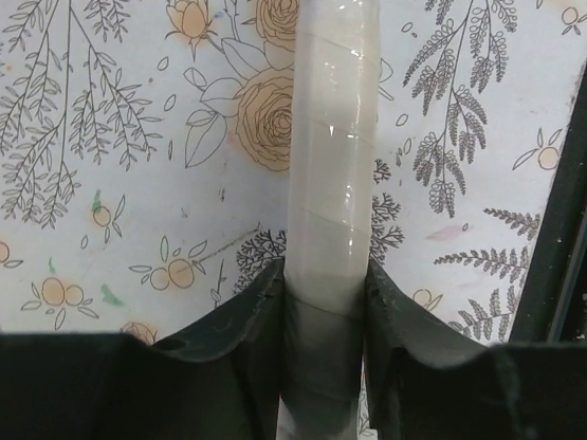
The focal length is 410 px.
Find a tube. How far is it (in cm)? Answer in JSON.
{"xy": [337, 65], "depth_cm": 12.0}
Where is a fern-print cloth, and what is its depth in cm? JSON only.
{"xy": [142, 74], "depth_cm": 16.6}
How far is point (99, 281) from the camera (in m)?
0.179
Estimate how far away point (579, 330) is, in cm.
16.4
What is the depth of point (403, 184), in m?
0.163
